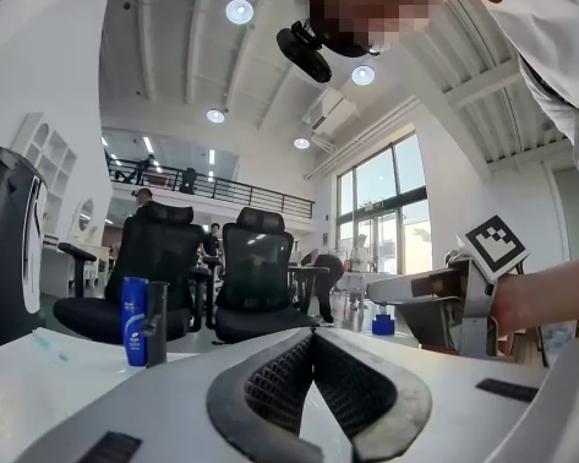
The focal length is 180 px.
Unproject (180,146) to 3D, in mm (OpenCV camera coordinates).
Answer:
(-3918, -3038, 5950)

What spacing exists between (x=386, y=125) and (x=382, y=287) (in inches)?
233.17

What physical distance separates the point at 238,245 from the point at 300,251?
6649 millimetres

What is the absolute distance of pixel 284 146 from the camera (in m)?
7.201

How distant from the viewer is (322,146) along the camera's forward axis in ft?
20.354

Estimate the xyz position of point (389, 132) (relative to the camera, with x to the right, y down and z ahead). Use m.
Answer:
(2.830, -2.908, 4.570)

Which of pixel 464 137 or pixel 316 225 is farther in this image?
pixel 316 225

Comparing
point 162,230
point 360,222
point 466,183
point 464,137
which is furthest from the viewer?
point 360,222

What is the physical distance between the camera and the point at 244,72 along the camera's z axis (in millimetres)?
4560

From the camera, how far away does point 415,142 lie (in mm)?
4143

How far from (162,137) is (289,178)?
4844mm

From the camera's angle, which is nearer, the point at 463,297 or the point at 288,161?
the point at 463,297

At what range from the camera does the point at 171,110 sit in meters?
5.322

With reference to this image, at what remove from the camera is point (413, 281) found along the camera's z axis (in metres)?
0.180

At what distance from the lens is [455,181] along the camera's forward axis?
2876mm

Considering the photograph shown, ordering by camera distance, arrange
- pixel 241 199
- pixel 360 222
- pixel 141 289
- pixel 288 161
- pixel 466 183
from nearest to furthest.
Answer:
pixel 141 289
pixel 466 183
pixel 360 222
pixel 241 199
pixel 288 161

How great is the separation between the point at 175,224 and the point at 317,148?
285.88 inches

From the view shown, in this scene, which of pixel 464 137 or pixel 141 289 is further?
pixel 464 137

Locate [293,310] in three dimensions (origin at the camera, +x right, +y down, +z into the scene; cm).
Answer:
(1.7, 50.1, 111.6)

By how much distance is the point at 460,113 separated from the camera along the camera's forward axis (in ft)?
4.880

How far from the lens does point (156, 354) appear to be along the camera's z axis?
286mm

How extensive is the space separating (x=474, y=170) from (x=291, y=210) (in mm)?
5814

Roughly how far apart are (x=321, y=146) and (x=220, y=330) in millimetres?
6633
